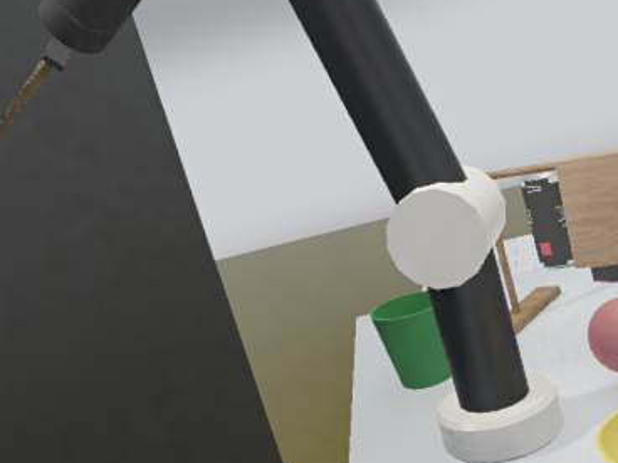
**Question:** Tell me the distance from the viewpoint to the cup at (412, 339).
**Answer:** about 85.2 cm

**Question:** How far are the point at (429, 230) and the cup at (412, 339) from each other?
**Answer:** about 22.3 cm

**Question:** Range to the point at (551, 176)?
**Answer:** about 108.0 cm

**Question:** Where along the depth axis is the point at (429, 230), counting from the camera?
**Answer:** about 65.5 cm

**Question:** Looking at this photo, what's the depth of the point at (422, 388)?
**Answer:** about 87.0 cm

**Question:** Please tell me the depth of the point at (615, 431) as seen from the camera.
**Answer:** about 62.6 cm

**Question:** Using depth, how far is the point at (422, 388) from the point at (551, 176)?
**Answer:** about 35.3 cm

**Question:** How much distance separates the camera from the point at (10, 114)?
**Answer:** about 78.9 cm

